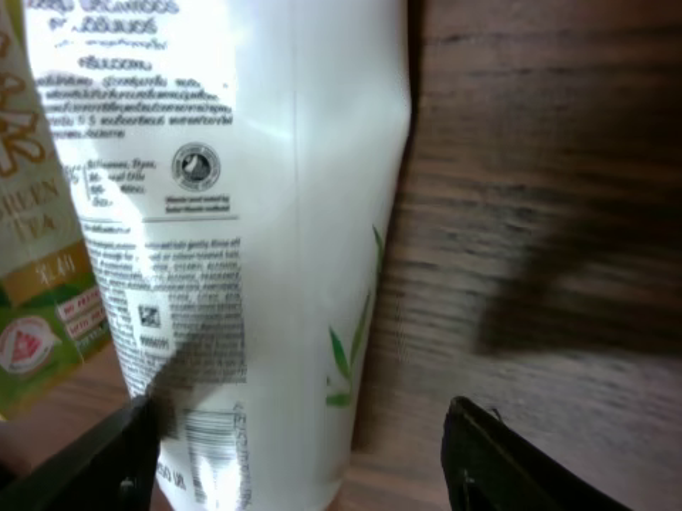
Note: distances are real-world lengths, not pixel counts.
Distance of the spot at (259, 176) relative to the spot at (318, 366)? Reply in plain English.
Best guess: 0.040 metres.
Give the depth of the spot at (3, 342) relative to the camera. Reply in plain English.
The spot at (3, 342) sits about 0.107 metres away.
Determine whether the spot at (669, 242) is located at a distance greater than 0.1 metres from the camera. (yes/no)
no
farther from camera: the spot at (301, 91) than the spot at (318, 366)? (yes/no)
no
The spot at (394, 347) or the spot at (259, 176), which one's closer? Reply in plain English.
The spot at (259, 176) is nearer.
